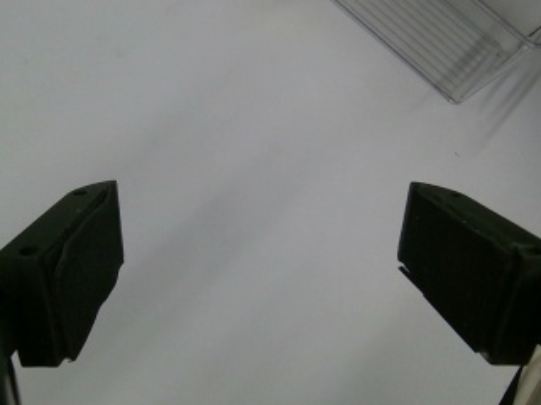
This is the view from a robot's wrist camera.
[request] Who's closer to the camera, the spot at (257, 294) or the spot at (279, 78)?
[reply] spot at (257, 294)
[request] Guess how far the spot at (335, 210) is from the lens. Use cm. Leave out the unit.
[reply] 26.7
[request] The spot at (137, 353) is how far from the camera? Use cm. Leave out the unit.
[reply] 20.6
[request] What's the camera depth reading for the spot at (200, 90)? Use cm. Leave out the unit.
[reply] 27.0
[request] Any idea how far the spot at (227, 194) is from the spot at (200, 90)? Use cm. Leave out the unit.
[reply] 8.4
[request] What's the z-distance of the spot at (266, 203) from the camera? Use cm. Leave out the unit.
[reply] 25.5
